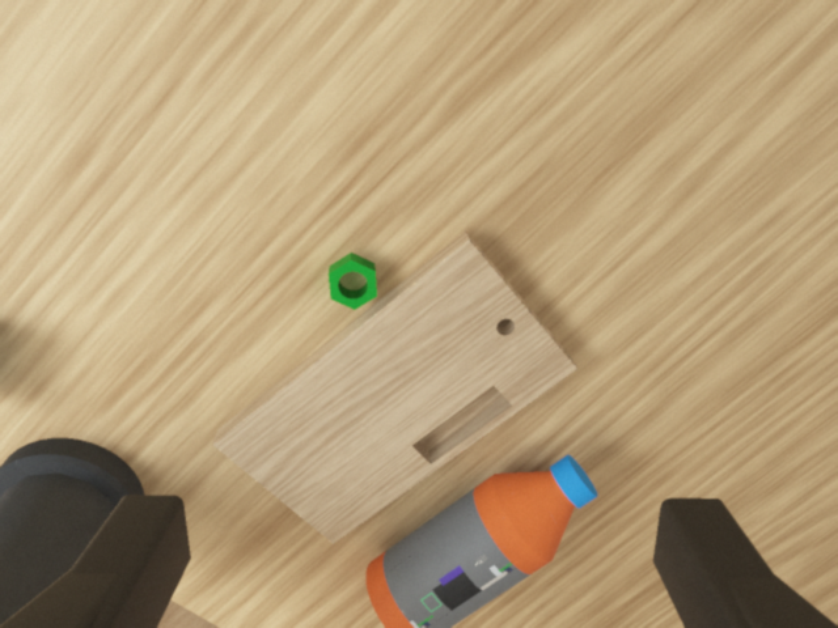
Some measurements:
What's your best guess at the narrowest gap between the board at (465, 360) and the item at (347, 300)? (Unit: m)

0.007

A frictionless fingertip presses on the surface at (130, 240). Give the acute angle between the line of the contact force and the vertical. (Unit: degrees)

0

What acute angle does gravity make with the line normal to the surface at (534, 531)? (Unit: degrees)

34

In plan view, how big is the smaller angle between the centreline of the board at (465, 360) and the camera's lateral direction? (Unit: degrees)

40

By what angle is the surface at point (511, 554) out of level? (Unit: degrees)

14

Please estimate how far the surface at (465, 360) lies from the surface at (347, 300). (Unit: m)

0.077

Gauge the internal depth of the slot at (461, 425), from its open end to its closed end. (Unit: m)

0.015

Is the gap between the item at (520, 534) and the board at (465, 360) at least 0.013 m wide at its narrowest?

yes

